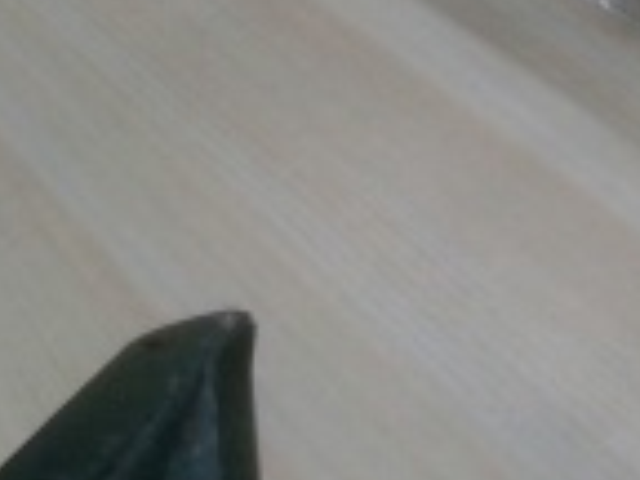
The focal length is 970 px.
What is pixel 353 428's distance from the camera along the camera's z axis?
18.0 centimetres

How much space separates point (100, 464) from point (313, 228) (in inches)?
5.51

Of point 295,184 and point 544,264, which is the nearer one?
point 544,264

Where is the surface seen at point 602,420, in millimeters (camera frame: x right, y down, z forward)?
(51, 32, 167)

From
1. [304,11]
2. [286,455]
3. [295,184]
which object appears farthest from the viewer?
[304,11]

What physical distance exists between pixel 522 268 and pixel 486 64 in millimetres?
60

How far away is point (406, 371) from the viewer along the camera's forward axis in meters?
0.184

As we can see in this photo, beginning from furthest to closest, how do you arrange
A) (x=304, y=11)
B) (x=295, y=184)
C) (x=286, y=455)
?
(x=304, y=11) → (x=295, y=184) → (x=286, y=455)

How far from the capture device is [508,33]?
0.761 ft

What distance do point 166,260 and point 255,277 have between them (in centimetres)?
2.2

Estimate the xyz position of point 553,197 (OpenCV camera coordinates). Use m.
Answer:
(0.049, -0.009, 0.199)

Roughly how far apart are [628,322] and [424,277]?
42 mm

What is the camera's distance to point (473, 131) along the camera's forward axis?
0.709ft

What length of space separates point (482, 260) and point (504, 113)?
40 millimetres

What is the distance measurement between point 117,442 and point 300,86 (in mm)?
170

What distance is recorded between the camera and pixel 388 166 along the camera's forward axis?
0.708 feet

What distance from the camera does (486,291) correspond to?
190 mm

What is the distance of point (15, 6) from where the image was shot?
28.4 centimetres

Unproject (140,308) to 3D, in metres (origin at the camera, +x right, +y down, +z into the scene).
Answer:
(-0.036, 0.015, 0.210)

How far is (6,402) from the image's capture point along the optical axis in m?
0.205

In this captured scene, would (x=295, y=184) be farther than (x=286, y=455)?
Yes

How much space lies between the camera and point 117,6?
0.898 ft

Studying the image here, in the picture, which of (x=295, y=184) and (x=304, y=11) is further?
(x=304, y=11)
